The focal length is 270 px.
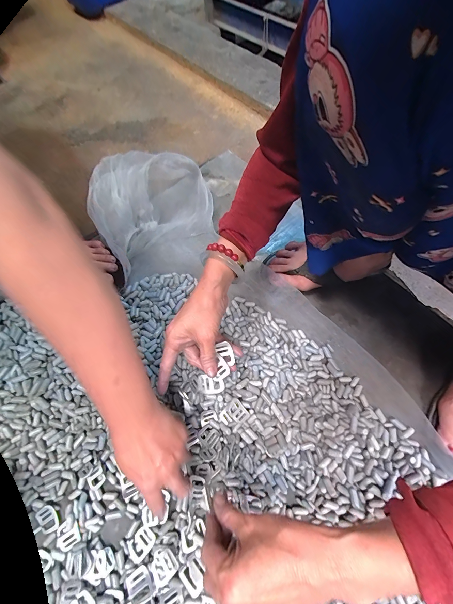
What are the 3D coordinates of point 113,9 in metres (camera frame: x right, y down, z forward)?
(-0.565, -1.461, 1.343)

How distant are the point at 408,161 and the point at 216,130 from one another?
92.3 cm

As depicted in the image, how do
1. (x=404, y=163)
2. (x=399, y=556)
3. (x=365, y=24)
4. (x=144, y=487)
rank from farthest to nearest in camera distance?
1. (x=144, y=487)
2. (x=399, y=556)
3. (x=404, y=163)
4. (x=365, y=24)

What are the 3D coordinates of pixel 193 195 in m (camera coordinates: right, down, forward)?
(-0.071, -0.226, 0.573)

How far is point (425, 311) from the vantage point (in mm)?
472

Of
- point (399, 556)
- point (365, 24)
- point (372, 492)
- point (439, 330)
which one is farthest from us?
point (439, 330)

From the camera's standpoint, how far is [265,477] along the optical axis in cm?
37.2

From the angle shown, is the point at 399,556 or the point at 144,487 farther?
the point at 144,487

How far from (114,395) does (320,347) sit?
1.059 feet

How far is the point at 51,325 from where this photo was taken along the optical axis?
21.7cm

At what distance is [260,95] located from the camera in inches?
37.28

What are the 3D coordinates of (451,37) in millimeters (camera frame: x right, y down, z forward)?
(97, -114, 116)

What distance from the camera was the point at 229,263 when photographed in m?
0.33

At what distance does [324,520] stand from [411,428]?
0.18 m

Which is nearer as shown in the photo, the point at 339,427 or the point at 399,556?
the point at 399,556

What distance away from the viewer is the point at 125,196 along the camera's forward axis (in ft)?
1.59

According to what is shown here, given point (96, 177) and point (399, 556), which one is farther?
point (96, 177)

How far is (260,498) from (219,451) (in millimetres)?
79

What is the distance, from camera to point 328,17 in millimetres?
134

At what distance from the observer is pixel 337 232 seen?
1.047 ft

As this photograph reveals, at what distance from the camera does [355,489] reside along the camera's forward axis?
34.7 centimetres

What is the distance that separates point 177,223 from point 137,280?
0.491ft

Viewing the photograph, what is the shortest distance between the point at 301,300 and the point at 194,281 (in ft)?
0.64
